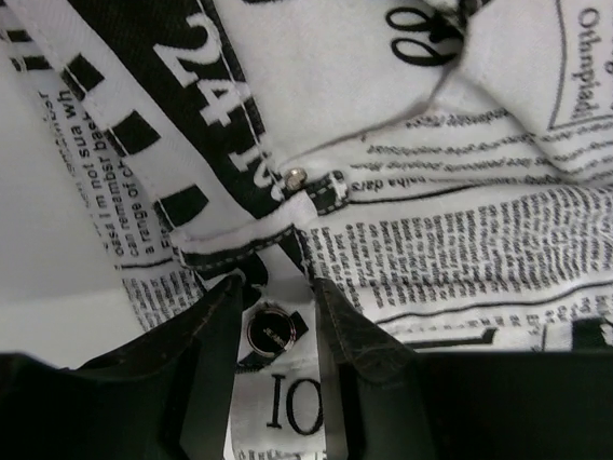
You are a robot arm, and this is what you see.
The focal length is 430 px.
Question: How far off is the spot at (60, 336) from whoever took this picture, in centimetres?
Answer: 16.0 cm.

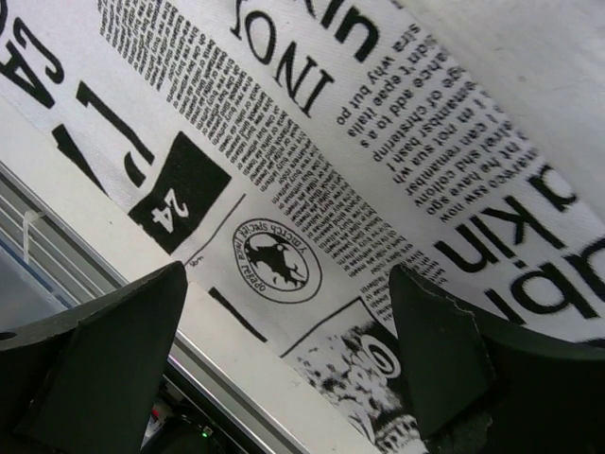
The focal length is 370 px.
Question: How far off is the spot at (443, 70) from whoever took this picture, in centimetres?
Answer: 11.1 cm.

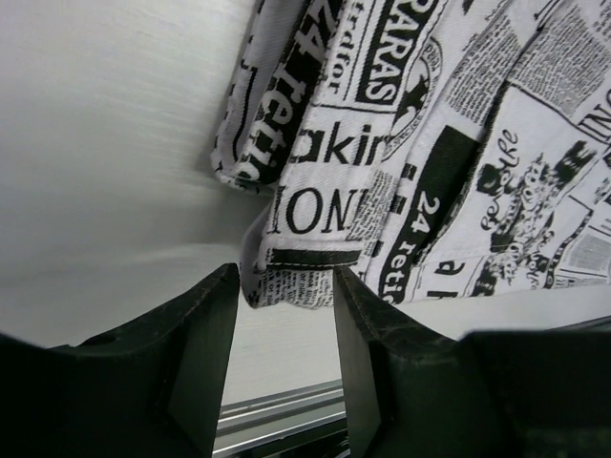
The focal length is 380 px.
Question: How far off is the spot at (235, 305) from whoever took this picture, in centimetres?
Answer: 14.5 cm.

